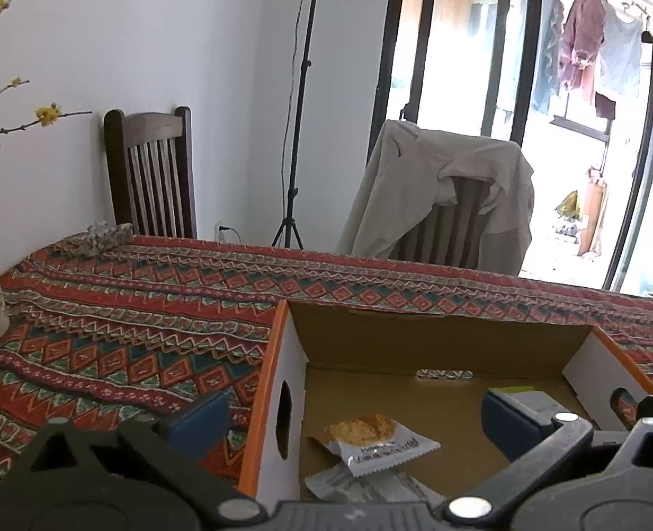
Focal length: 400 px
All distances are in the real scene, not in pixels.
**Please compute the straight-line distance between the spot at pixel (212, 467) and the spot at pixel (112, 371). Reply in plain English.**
I'd say 0.15 m.

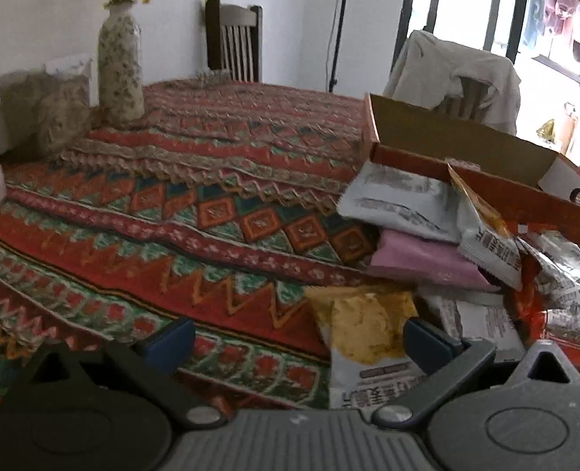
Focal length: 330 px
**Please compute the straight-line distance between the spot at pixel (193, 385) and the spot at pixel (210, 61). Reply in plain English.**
I'd say 0.90 m.

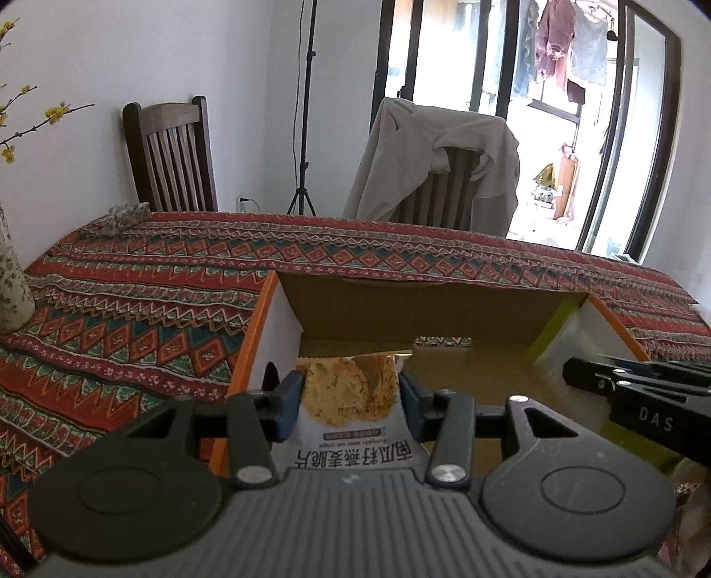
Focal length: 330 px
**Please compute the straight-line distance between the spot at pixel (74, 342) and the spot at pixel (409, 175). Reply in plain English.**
I'd say 1.01 m.

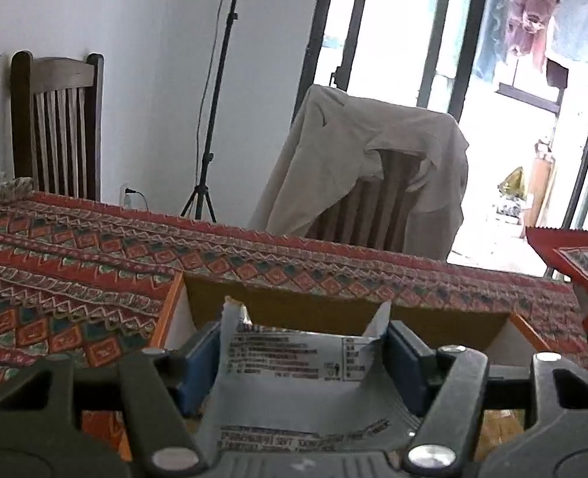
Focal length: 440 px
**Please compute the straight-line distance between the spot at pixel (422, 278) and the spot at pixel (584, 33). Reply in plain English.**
I'd say 3.01 m.

